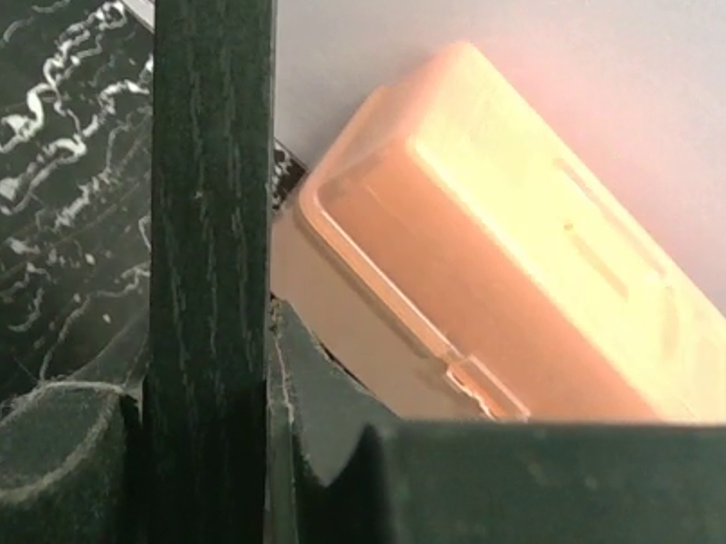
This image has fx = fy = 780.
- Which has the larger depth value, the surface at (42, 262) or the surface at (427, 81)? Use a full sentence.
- Of the two, the surface at (42, 262) and the surface at (427, 81), the farther is the surface at (427, 81).
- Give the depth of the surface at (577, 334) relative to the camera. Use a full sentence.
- The surface at (577, 334) has a depth from the camera of 59.4 centimeters.
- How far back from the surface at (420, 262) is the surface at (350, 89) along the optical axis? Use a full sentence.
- Relative to the surface at (420, 262), the surface at (350, 89) is further back by 15.3 centimeters.
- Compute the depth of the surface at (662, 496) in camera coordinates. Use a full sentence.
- Seen from the camera, the surface at (662, 496) lies at a depth of 3.5 centimeters.
